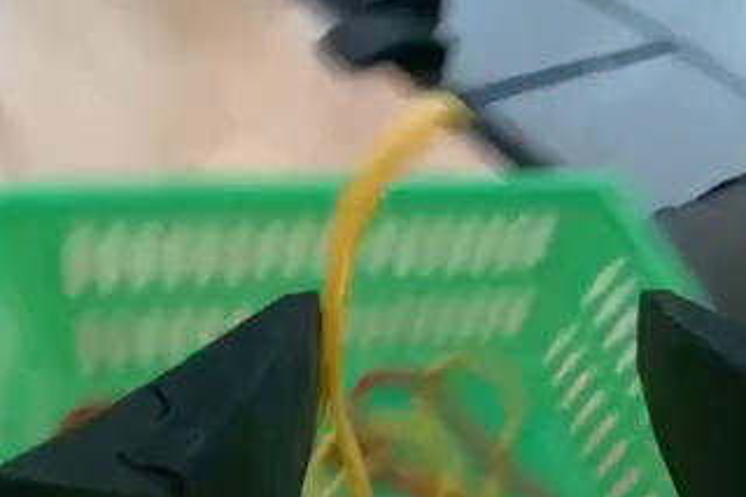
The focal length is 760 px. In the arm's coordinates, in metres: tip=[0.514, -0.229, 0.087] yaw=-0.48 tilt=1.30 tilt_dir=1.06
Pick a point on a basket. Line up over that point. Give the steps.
Basket: at (271, 274)
Going straight down, the gripper lands: below the image
Offset right in the image: about -0.041 m
Offset up in the image: about 0.063 m
Image right, in the arm's axes = (cos(yaw), sin(yaw)) = (cos(-0.48), sin(-0.48)) = (0.887, -0.462)
Image up, in the arm's axes = (-sin(yaw), cos(yaw)) = (0.462, 0.887)
Move = offset right * image right + offset up * image up = -0.041 * (0.887, -0.462) + 0.063 * (0.462, 0.887) = (-0.007, 0.075) m
Target = tip + move = (0.514, -0.229) + (-0.007, 0.075) = (0.507, -0.154) m
Length of the move = sqrt((-0.007)^2 + 0.075^2) = 0.075 m
Lined up before moving (within 0.02 m)? 0.075 >= 0.02, so no
